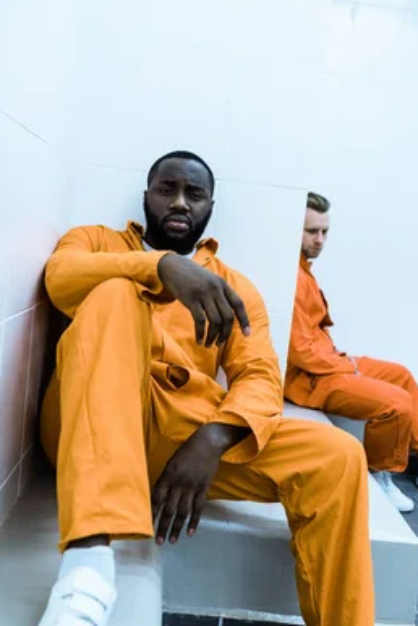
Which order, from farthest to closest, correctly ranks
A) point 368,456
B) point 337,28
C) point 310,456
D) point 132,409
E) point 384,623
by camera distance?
point 337,28
point 368,456
point 384,623
point 310,456
point 132,409

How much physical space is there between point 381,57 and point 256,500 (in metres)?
2.80

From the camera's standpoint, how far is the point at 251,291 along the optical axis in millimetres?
1872

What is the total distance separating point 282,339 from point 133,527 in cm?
105

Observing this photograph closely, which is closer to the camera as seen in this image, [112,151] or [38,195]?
[38,195]

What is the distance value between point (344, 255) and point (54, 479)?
92.7 inches

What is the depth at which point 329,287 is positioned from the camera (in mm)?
3747

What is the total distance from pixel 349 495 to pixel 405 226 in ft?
8.39

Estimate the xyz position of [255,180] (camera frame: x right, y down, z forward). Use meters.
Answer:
(0.13, -0.39, 2.02)

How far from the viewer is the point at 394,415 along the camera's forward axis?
114 inches

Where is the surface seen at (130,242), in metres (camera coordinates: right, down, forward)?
(-0.21, -0.19, 1.86)

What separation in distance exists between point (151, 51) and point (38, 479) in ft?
4.00

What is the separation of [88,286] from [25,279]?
147 mm

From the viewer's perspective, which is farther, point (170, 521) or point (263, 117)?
point (263, 117)

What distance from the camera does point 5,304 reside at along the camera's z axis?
133 centimetres

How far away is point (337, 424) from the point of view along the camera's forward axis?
3.21 m

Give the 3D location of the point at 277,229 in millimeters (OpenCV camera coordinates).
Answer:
(203, -246, 2044)

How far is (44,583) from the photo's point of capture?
1250 mm

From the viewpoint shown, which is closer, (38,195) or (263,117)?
(38,195)

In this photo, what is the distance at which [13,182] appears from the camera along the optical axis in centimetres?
130

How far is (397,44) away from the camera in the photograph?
3634 millimetres

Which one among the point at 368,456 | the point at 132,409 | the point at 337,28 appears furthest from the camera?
the point at 337,28

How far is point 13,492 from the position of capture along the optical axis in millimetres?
1586
